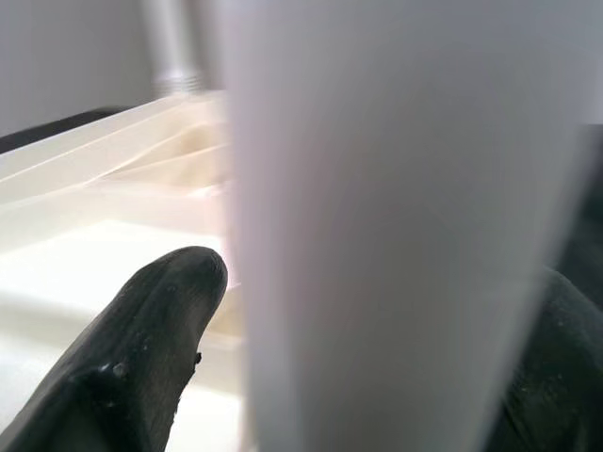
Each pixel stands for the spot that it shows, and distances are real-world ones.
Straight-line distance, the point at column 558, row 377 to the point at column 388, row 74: 64 mm.
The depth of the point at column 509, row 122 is 69 mm.
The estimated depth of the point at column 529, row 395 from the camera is 65 mm.
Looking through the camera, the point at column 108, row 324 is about 65 mm away.
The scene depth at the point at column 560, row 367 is 66 mm.
